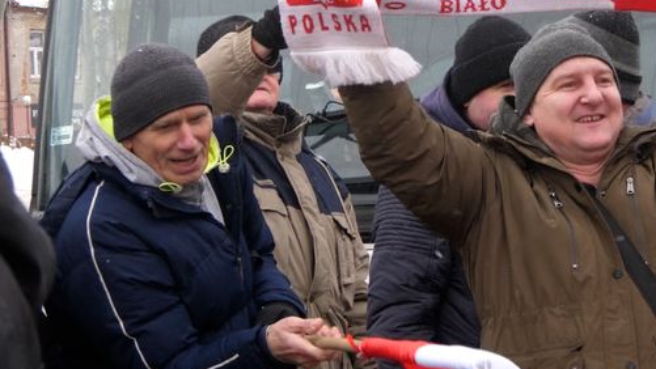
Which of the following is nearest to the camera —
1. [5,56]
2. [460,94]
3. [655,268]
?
[655,268]

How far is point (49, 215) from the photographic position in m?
3.68

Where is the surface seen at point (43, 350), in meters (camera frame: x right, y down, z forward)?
(-0.56, 0.33, 3.56)

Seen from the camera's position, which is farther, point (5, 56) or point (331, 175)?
point (5, 56)

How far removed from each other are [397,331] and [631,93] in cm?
101

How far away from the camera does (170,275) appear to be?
358 centimetres

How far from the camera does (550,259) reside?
3.51m

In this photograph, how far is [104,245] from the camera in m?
3.53

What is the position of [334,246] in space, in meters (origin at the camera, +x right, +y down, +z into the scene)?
(0.02, 0.16, 4.60)

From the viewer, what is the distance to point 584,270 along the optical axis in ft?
11.4

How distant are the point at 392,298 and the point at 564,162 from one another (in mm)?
551

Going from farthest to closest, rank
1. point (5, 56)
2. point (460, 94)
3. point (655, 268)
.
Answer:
point (5, 56) → point (460, 94) → point (655, 268)

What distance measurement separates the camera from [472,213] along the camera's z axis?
358 cm

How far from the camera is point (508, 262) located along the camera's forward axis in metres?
3.55

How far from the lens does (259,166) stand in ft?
14.8

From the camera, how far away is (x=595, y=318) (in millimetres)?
3465

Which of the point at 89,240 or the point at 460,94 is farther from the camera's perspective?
the point at 460,94

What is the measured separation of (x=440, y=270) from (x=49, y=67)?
232cm

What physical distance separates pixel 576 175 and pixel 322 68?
651mm

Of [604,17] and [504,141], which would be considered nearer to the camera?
[504,141]

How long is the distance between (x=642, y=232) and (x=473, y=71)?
0.92 m

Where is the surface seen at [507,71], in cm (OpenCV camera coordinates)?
(44, -28, 430)

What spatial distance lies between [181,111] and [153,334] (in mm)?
473
